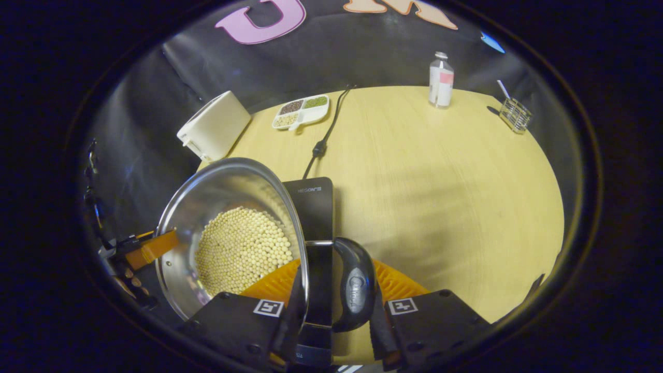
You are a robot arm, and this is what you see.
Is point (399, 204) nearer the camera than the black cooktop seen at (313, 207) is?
Nope.
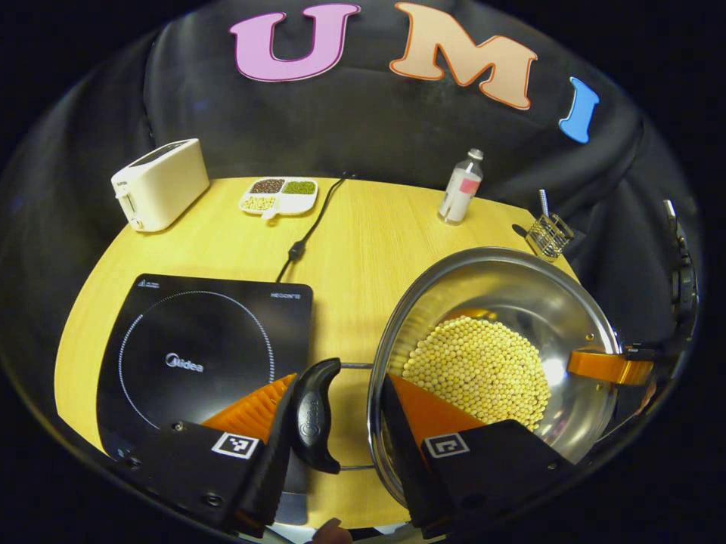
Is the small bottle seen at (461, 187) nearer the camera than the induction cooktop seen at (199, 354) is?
Nope.
